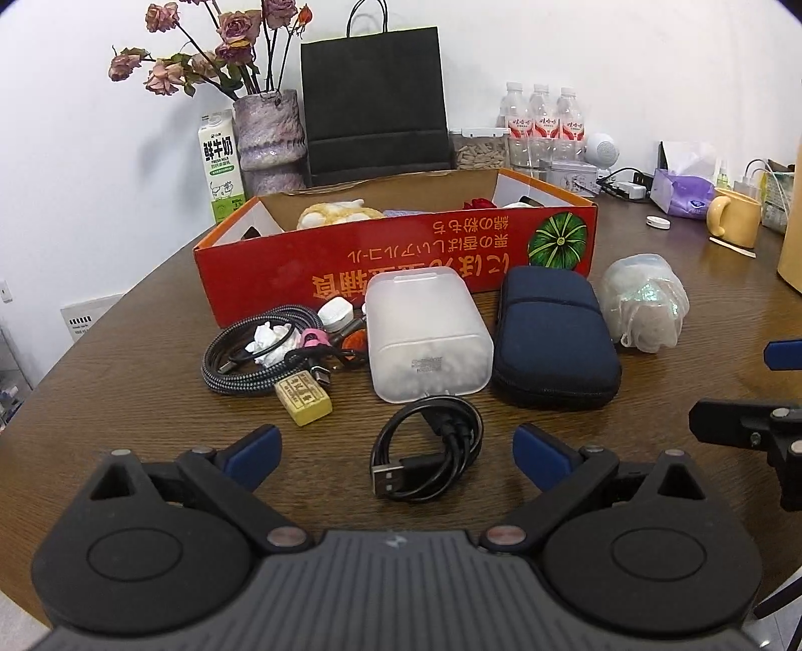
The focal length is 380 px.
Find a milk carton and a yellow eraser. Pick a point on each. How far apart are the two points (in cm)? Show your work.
Milk carton: at (221, 166), depth ≈ 62.5 cm
Yellow eraser: at (304, 398), depth ≈ 19.3 cm
Difference across the image ≈ 47.3 cm
Depth difference = 62.5 - 19.3 = 43.2 cm
Straight-line distance = √(difference across the image² + depth difference²) = √(47.3² + 43.2²) = 64.1 cm
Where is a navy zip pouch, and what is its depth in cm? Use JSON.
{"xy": [552, 336], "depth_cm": 19.6}
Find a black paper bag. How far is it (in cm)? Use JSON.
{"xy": [376, 100], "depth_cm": 56.8}
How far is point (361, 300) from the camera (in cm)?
28.9
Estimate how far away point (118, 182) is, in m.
0.70
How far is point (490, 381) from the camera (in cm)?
20.7
